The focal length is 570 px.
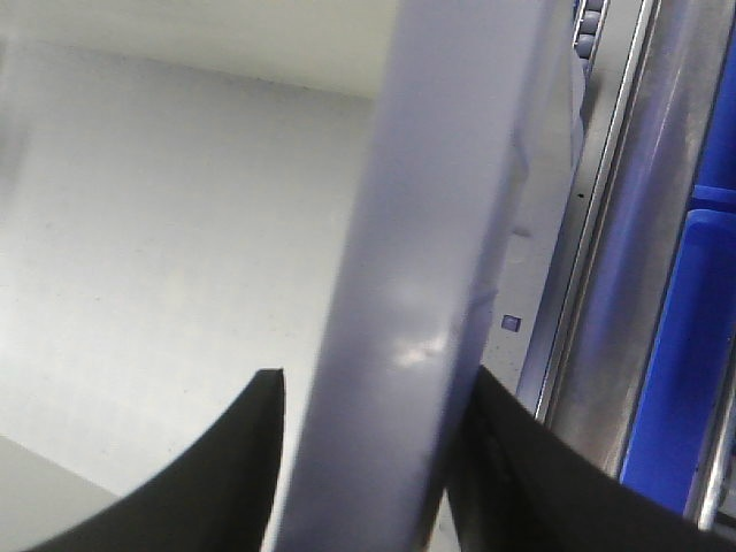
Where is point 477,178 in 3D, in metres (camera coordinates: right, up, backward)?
(0.014, 0.010, -0.075)

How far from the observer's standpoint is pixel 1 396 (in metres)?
0.363

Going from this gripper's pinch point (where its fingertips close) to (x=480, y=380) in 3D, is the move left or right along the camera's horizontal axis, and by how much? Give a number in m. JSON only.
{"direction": "right", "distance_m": 0.021}

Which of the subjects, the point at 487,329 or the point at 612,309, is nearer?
the point at 487,329

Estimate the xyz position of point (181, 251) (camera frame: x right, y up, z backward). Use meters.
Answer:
(-0.105, 0.003, -0.320)

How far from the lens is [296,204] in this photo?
0.992 feet

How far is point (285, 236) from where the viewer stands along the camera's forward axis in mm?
302

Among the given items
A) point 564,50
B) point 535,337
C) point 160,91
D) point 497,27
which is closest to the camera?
point 497,27

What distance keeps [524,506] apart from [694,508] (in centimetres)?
24.7

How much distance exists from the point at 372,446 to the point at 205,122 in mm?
280

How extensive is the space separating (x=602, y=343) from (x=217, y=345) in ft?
0.643

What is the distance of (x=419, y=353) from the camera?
0.078 m

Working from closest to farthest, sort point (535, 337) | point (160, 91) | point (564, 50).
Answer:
point (564, 50) < point (535, 337) < point (160, 91)

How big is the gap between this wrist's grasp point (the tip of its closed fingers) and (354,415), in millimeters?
42

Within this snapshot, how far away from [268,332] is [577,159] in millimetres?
183

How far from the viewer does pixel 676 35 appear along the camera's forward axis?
279 mm

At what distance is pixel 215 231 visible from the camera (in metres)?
0.314

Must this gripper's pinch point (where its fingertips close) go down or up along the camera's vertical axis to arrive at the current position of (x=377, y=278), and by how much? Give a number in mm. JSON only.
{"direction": "up", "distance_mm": 27}

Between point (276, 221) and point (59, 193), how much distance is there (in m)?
0.151

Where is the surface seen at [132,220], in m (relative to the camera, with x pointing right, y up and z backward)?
(-0.138, 0.022, -0.334)

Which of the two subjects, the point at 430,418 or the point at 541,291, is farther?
the point at 541,291

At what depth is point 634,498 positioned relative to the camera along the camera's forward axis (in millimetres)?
72

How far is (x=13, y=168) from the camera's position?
0.361 m

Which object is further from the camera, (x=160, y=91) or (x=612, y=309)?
(x=160, y=91)

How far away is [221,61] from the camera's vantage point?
0.974ft

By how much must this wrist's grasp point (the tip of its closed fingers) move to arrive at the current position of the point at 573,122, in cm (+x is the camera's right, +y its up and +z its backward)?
(7.3, 7.8, -8.3)

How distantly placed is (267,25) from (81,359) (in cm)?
23.6
